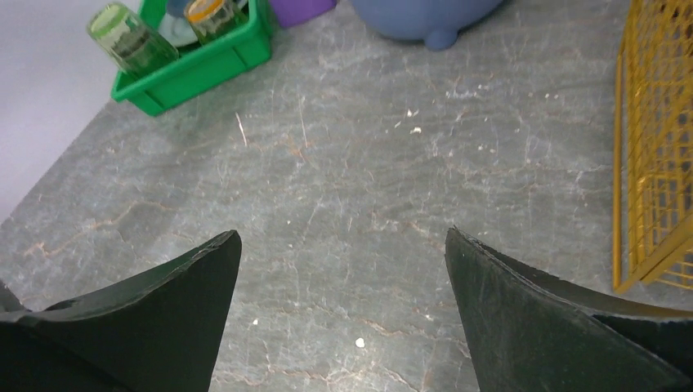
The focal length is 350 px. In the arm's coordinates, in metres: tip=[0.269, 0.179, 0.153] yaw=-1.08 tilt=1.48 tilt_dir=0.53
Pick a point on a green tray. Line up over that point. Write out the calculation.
Green tray: pixel (222, 59)
Going straight down, the gripper lands at: (411, 319)
Error right in the picture ≈ -0.217 m
Error up in the picture ≈ 0.361 m
Picture right, in the arm's axes = (cos(yaw), sin(yaw)) = (cos(-1.08), sin(-1.08)) = (0.471, -0.882)
Picture up, in the arm's axes = (-sin(yaw), cos(yaw)) = (0.882, 0.471)
Move = error right × picture right + error up × picture up = -0.217 × (0.471, -0.882) + 0.361 × (0.882, 0.471) = (0.216, 0.361) m
New position = tip + move = (0.269, 0.179) + (0.216, 0.361) = (0.485, 0.540) m
Length of the move = √(0.216² + 0.361²) = 0.421 m
Lined up before moving (within 0.02 m)? 0.421 ≥ 0.02, so no
